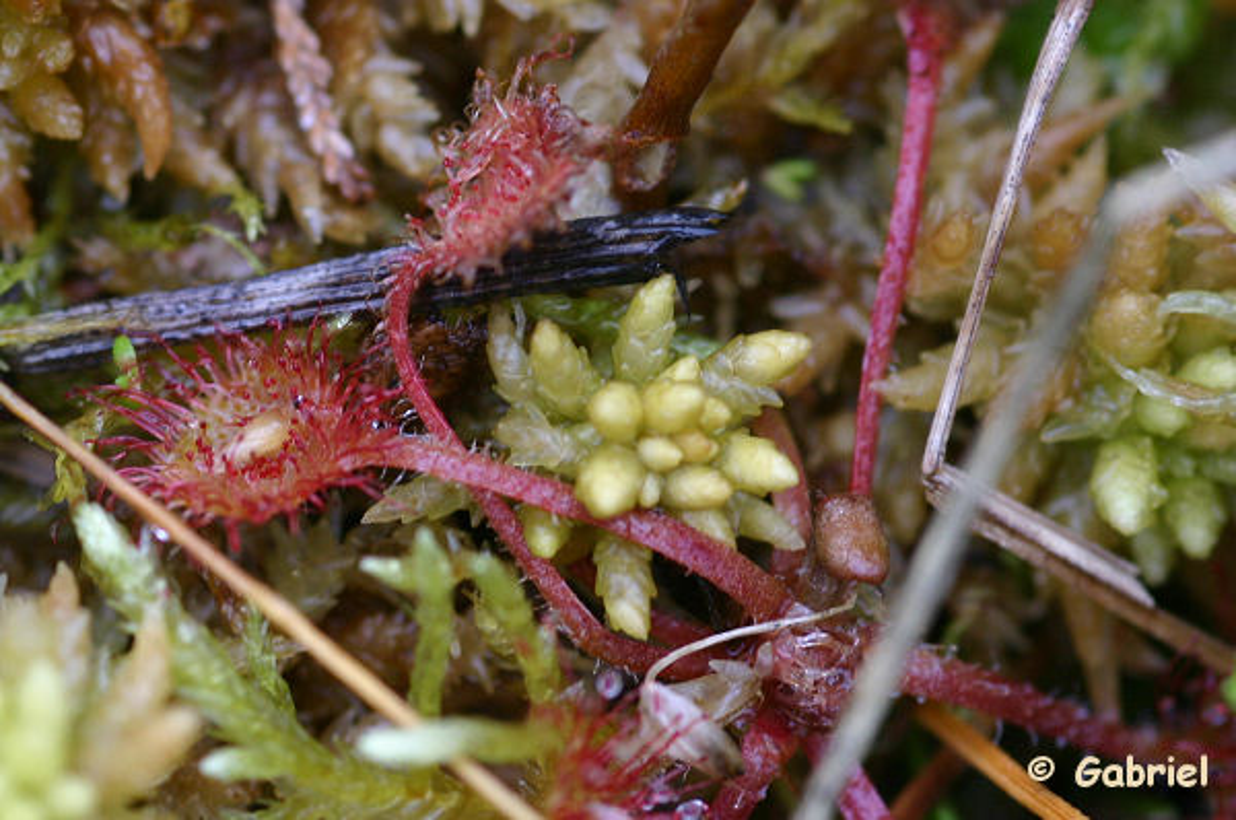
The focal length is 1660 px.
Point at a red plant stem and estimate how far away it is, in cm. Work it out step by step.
Position in the image: (625, 526)
Endpoints: (390, 448), (790, 596)
Size in pixels = sqrt((790 - 390)**2 + (596 - 448)**2) = 427 px
True size ~ 1.7 cm
Depth = focal length * true size / size in pixels = 1660 * 1.7 / 427 = 6.6 cm
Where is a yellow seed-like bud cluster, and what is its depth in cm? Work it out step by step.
Position in the image: (647, 437)
Endpoints: (491, 359), (804, 544)
Size in pixels = sqrt((804 - 491)**2 + (544 - 359)**2) = 364 px
True size ~ 1.5 cm
Depth = focal length * true size / size in pixels = 1660 * 1.5 / 364 = 6.8 cm
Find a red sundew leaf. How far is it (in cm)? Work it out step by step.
Position in the image: (252, 429)
Endpoints: (101, 446), (386, 415)
Size in pixels = sqrt((386 - 101)**2 + (446 - 415)**2) = 287 px
True size ~ 1.2 cm
Depth = focal length * true size / size in pixels = 1660 * 1.2 / 287 = 6.9 cm
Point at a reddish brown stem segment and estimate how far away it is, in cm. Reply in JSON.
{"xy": [790, 497], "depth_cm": 7.1}
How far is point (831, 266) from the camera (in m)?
0.084
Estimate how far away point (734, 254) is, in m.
0.082
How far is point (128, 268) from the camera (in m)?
0.079
